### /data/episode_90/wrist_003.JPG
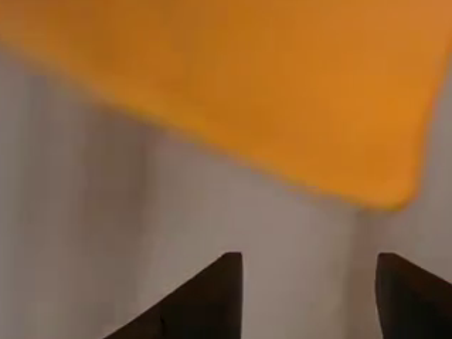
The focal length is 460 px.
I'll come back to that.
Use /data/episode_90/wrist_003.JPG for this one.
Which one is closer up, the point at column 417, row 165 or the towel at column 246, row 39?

The towel at column 246, row 39

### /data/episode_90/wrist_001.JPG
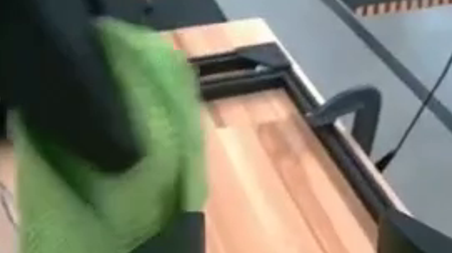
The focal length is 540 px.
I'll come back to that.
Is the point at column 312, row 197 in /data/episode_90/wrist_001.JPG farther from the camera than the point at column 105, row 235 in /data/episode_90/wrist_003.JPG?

Yes

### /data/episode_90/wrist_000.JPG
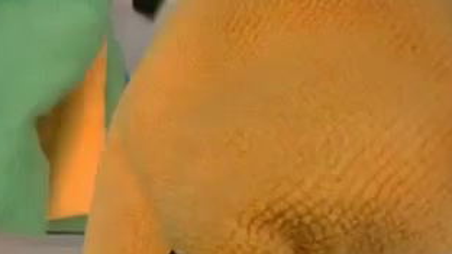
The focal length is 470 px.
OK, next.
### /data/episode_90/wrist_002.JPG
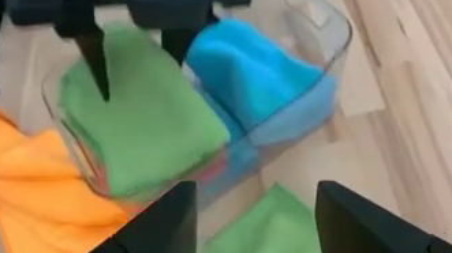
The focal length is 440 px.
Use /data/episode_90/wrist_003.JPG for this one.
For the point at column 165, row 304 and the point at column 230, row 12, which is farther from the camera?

The point at column 230, row 12

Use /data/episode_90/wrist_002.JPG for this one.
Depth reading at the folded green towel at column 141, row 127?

36.7cm

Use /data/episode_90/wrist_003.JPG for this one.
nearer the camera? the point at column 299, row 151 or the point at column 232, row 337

The point at column 232, row 337

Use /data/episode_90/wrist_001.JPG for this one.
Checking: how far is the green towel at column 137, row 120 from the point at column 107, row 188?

1.6cm

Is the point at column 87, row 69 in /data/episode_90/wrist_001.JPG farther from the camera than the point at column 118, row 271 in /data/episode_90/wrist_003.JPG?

No

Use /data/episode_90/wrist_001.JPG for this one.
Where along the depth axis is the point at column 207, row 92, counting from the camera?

69.1cm

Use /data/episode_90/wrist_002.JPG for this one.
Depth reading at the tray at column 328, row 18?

51.9cm

